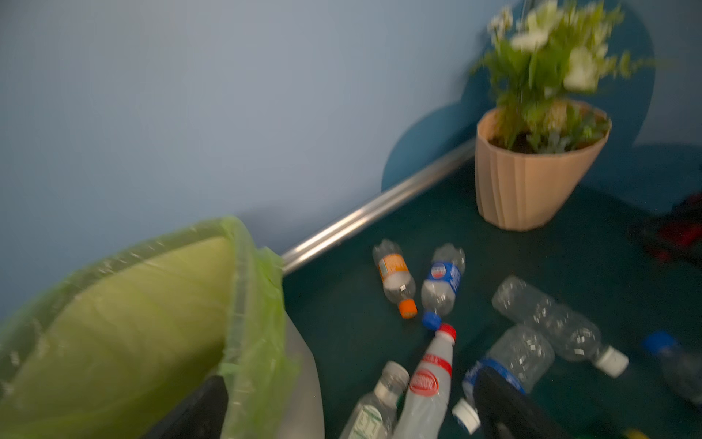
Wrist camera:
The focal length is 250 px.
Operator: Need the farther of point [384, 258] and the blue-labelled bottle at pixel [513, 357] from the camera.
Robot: point [384, 258]
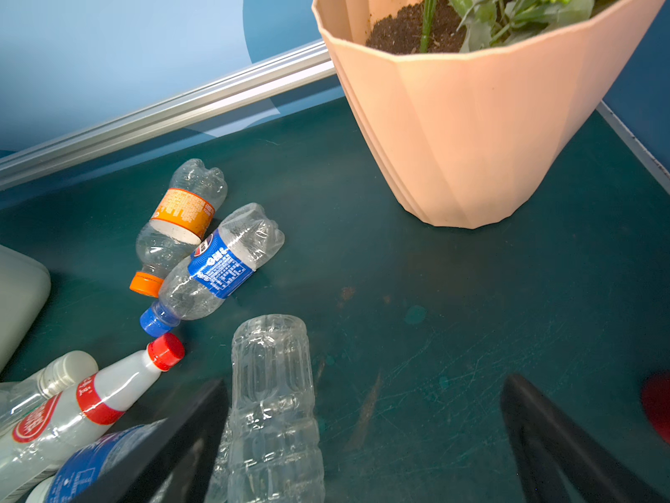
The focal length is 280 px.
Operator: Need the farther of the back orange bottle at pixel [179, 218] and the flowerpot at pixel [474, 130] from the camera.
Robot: the back orange bottle
